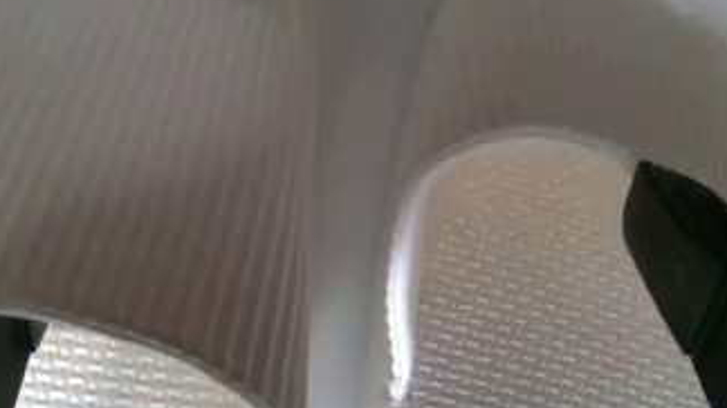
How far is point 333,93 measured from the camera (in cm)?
22.0

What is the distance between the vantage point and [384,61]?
0.746 ft

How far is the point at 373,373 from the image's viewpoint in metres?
0.180

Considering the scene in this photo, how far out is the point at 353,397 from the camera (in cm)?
18.1

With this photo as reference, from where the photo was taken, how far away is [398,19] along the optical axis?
0.768 feet

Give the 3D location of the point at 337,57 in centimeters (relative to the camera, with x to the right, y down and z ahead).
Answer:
(-0.8, -4.5, 22.6)

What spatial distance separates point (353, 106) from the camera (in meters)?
0.219

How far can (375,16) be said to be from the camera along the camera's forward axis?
9.20 inches

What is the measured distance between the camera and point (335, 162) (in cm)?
21.0

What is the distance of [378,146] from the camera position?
214mm
